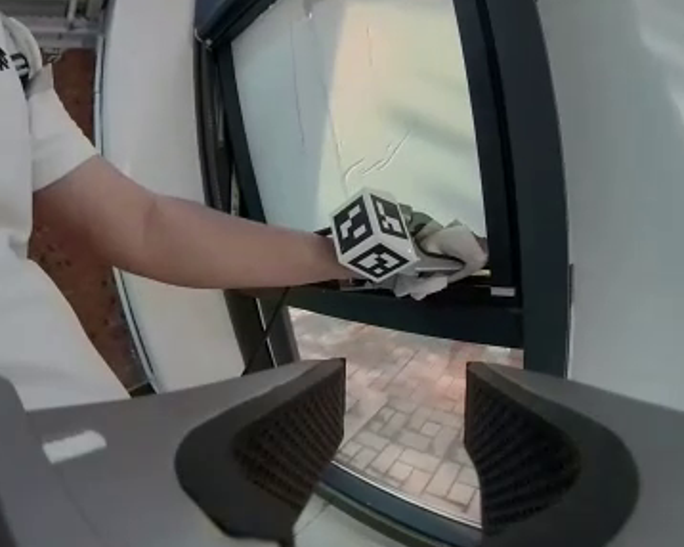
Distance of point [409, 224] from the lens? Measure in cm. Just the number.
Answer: 38.1
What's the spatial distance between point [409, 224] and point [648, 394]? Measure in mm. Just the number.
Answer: 529
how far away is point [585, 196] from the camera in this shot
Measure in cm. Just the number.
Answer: 31.1
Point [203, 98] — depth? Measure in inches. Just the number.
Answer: 31.7
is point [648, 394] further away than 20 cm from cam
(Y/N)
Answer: Y.
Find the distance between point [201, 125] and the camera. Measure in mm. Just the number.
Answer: 838
